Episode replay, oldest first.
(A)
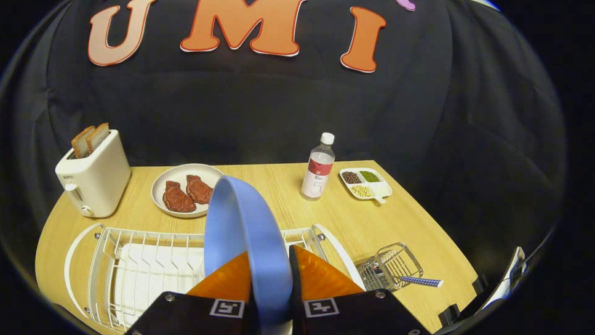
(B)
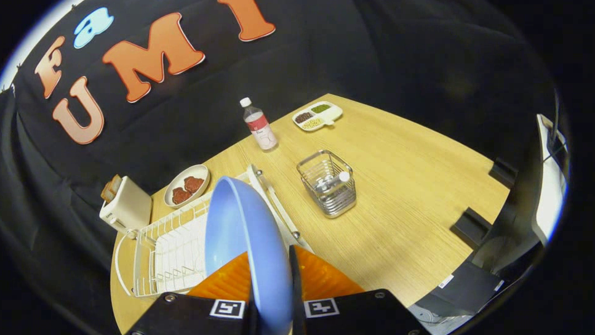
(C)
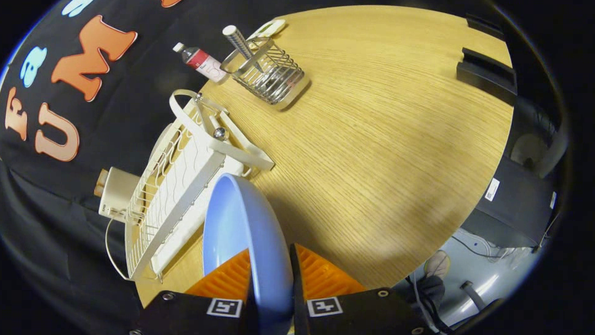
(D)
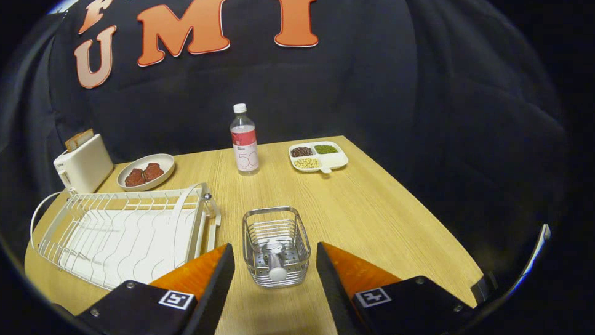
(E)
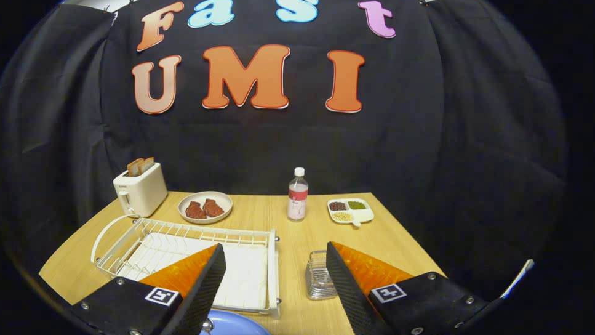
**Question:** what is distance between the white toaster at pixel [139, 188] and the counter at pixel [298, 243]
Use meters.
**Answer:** Around 0.520 m

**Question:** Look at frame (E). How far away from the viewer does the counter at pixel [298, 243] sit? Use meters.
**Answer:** Around 0.517 m

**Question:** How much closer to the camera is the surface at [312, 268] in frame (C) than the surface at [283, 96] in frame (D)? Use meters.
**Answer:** 0.555 m

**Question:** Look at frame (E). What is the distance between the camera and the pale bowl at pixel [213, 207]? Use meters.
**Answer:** Around 0.638 m

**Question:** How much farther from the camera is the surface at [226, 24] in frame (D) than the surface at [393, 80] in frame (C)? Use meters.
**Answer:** 0.267 m

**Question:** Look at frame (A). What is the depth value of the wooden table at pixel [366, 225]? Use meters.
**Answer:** Around 0.459 m

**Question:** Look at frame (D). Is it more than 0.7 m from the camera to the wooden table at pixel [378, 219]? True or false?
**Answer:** False

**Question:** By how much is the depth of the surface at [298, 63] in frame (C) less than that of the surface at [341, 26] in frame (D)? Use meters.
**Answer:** 0.218 m

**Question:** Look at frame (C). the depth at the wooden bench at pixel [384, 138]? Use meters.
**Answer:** Around 0.178 m

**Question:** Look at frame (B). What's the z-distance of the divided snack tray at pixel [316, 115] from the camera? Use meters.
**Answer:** Around 0.668 m

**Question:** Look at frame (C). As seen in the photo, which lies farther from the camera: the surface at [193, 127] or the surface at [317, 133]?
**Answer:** The surface at [317, 133]

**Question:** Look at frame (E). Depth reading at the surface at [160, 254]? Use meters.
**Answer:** Around 0.382 m

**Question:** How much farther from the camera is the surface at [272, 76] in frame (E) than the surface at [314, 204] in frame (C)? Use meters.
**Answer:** 0.493 m

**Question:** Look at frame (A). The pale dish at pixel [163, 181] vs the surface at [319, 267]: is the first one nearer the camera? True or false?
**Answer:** False

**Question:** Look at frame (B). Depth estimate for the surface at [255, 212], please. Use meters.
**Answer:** Around 0.118 m

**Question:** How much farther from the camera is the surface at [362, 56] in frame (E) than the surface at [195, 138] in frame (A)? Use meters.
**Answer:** 0.094 m

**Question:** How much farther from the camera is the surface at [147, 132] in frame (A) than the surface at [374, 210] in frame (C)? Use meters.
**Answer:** 0.356 m

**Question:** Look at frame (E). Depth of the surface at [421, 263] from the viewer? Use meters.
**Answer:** Around 0.390 m

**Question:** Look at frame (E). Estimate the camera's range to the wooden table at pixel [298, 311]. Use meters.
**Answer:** Around 0.292 m

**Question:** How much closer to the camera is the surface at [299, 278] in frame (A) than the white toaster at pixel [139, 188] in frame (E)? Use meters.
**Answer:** 0.391 m

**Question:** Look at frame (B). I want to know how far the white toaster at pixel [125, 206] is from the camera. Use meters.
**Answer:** Around 0.428 m

